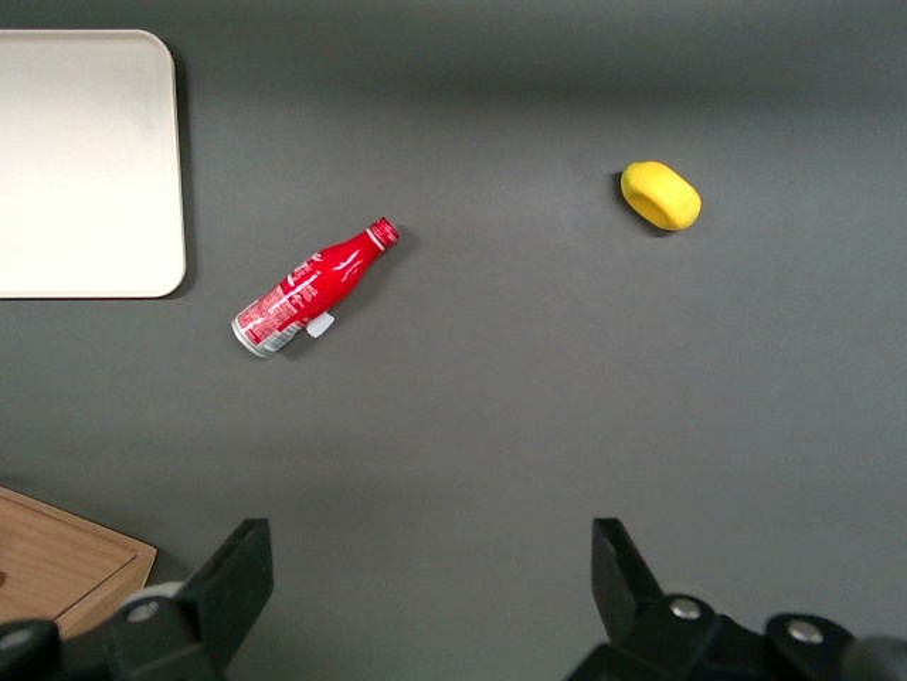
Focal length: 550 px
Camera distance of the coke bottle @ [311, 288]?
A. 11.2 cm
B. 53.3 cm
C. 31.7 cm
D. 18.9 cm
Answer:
B.
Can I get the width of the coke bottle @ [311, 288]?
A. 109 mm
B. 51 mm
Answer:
B.
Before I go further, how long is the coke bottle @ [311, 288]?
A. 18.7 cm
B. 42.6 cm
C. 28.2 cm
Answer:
A.
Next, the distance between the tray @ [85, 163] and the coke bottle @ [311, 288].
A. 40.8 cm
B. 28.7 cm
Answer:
B.
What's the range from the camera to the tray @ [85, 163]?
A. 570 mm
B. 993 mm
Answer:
A.
